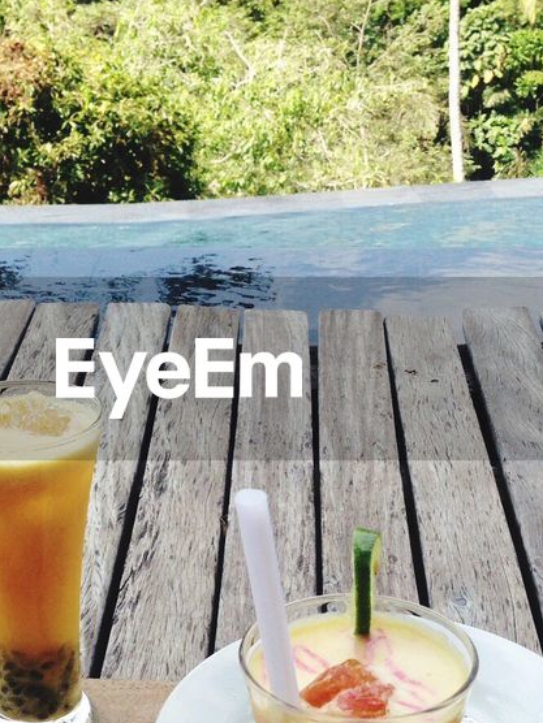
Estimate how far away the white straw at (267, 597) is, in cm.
53.3
